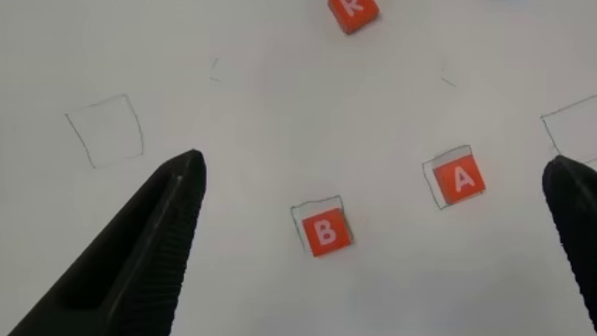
> Please tell me the depth of pixel column 542, row 283 as seen from the camera. Reply in plain English.
Approximately 0.342 meters.
> please estimate depth for pixel column 41, row 94
Reply in plain English.
That's 0.374 meters.
> Can you measure pixel column 403, row 184 to pixel column 542, row 283? Reply in plain English.
Straight line: 0.136 meters.
> How far is pixel column 37, row 47 from pixel column 41, row 94? Reply in plain English.
Just about 0.039 meters.
> Can you tell how far pixel column 589, row 21 is from the camera? Reply in plain English.
That's 0.365 meters.
> Less than 0.3 meters from the camera: is that where pixel column 403, row 184 is? Write 1 for yes and 0 for no.
0
> How far apart, point to point, are pixel column 200, row 267 and pixel column 472, row 180? Reply in plain English.
I'd say 0.220 meters.
